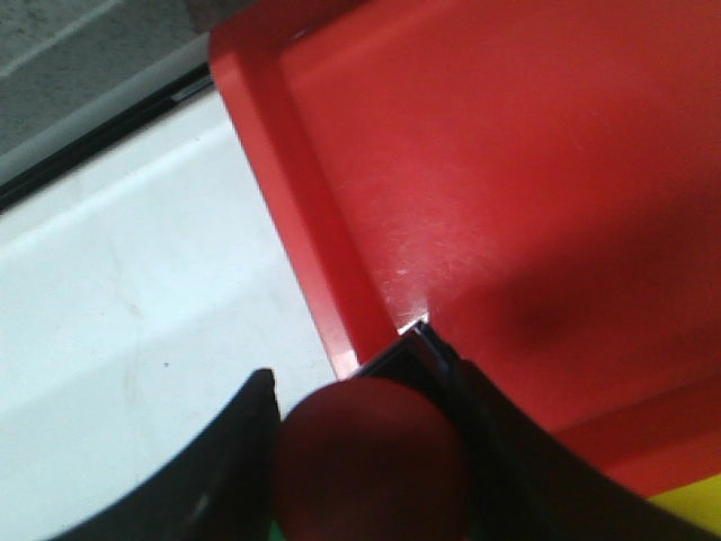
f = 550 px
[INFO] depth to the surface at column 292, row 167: 243 millimetres
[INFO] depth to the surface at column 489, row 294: 228 millimetres
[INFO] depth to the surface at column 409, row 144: 240 millimetres
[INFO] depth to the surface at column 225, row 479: 75 millimetres
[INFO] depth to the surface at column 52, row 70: 206 millimetres
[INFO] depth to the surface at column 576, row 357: 220 millimetres
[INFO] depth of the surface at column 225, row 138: 264 millimetres
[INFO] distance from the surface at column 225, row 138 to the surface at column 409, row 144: 89 millimetres
